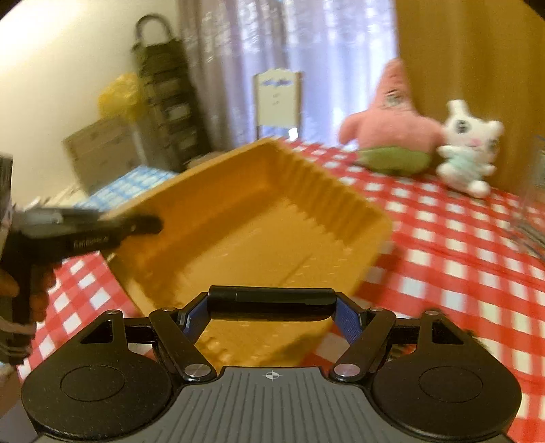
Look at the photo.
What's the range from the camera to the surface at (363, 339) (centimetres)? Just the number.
7.1
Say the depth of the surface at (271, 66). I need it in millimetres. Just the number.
1389
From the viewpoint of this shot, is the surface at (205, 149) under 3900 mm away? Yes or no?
yes
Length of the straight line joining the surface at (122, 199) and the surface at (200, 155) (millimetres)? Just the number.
1226
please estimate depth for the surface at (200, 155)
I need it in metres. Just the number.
2.230
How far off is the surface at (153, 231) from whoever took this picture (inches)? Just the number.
9.4
